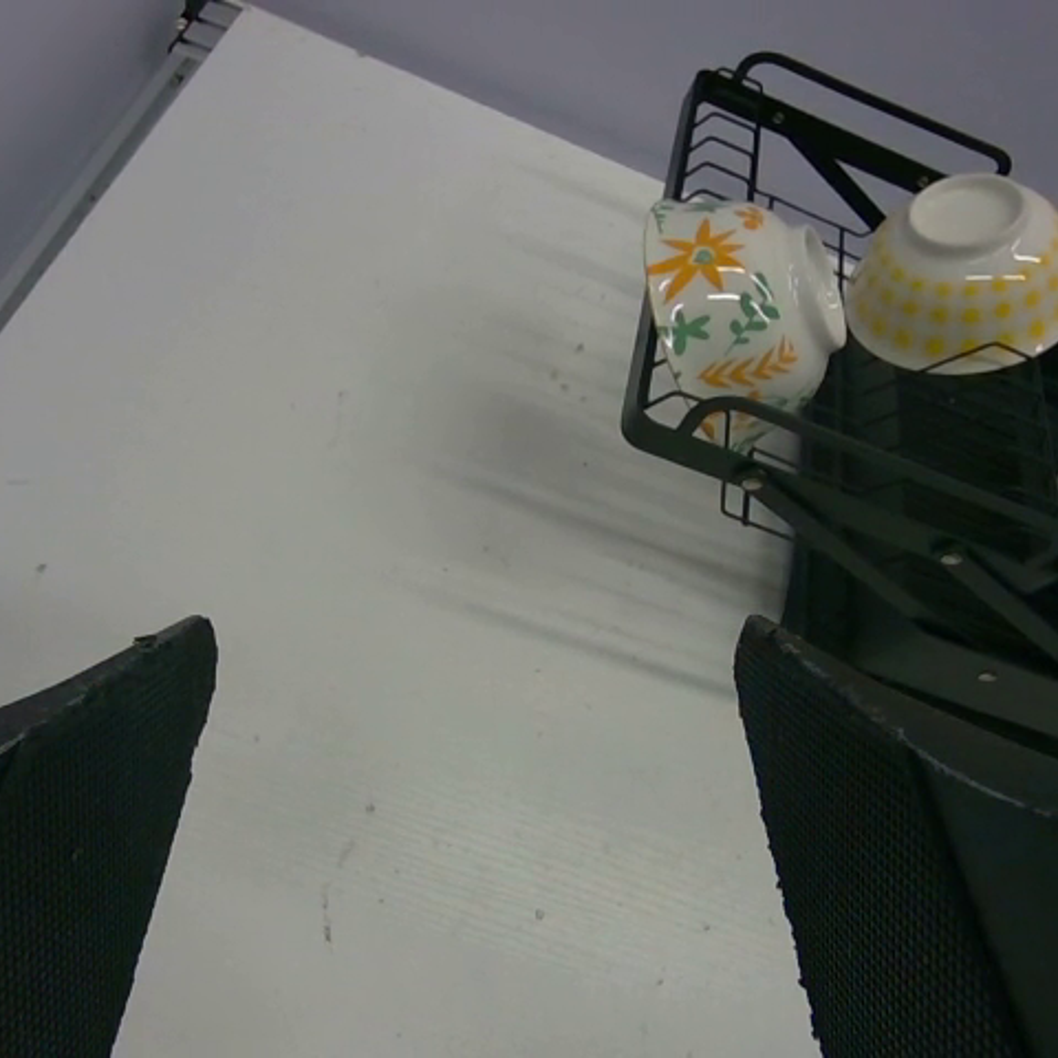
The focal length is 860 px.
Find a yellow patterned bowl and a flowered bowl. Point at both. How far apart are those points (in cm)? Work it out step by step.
Yellow patterned bowl: pixel (970, 281), depth ≈ 41.6 cm
Flowered bowl: pixel (746, 298), depth ≈ 33.2 cm
Gap in the image plane ≈ 13.7 cm
Depth gap = 41.6 − 33.2 = 8.4 cm
Straight-line distance = √(gap in the image plane² + depth gap²) = √(13.7² + 8.4²) = 16.1 cm
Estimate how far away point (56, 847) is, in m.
0.097
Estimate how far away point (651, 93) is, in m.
0.625
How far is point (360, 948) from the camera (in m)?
0.370
